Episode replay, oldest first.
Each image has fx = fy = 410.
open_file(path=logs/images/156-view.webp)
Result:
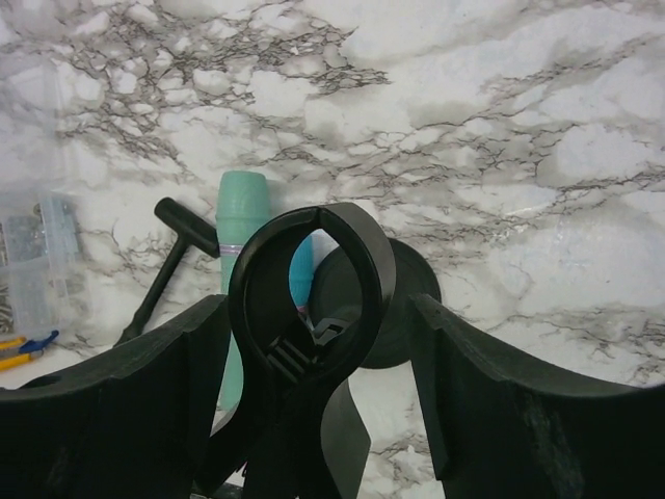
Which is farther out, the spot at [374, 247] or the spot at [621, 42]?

The spot at [621, 42], by depth.

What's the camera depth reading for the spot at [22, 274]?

Roughly 38.8 cm.

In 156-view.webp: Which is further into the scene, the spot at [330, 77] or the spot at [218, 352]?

I'd go with the spot at [330, 77].

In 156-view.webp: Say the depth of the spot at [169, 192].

Depth: 38.5 cm.

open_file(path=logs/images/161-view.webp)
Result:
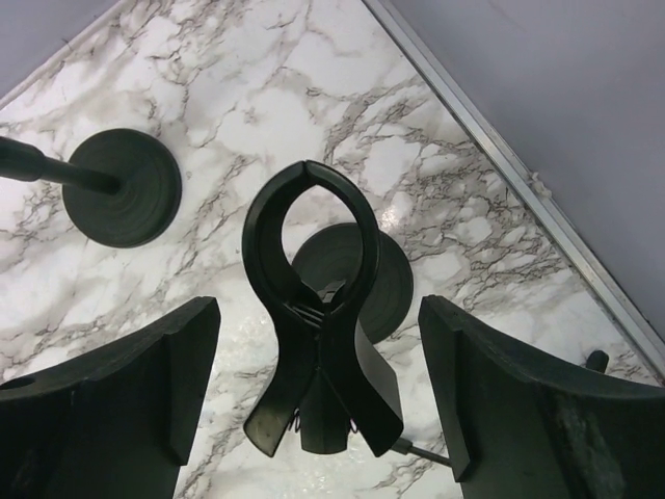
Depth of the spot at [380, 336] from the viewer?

It's roughly 35.6 cm from the lens.

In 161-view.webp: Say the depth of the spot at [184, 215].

Close to 37.7 cm.

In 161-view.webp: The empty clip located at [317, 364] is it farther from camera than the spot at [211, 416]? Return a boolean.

false

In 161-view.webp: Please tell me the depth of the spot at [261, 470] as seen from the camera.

37.0 cm from the camera.

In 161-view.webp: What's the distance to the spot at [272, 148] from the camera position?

Roughly 37.1 cm.

